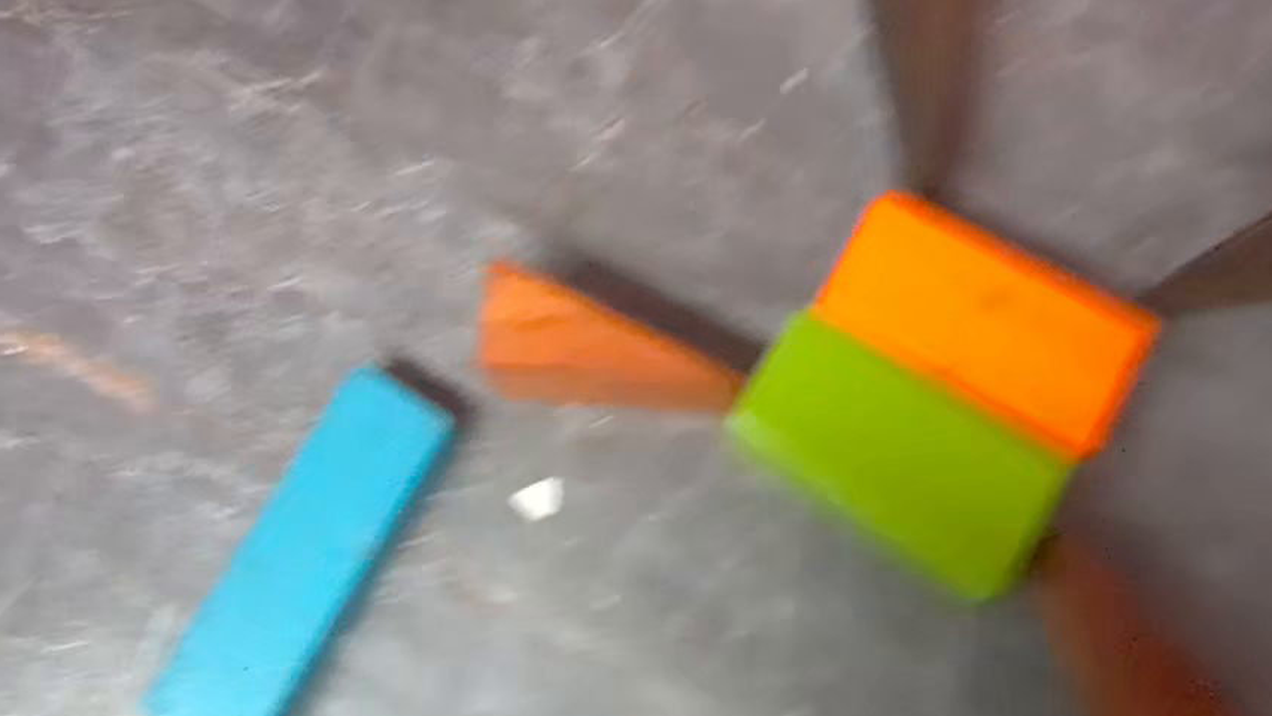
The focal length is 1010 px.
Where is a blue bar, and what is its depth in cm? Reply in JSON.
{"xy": [301, 566], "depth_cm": 23.3}
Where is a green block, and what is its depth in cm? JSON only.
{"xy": [849, 422], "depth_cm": 20.8}
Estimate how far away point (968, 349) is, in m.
0.21
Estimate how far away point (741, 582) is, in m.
0.23
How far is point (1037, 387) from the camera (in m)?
0.20
